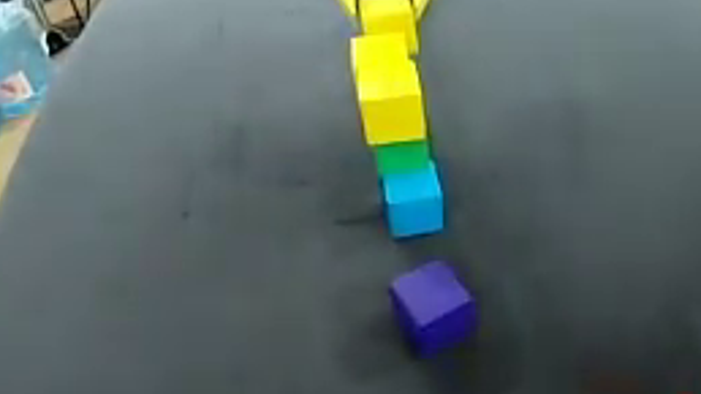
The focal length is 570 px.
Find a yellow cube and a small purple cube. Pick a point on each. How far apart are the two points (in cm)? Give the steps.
Yellow cube: at (395, 118), depth ≈ 28.1 cm
Small purple cube: at (430, 300), depth ≈ 26.8 cm
Offset in the image plane ≈ 9.1 cm
Depth offset = 28.1 - 26.8 = 1.3 cm
Total distance = √(offset in the image plane² + depth offset²) = √(9.1² + 1.3²) = 9.2 cm
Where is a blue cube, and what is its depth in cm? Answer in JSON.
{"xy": [411, 194], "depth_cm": 31.0}
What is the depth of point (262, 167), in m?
0.39
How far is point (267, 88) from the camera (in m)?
0.44
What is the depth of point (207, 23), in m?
0.54
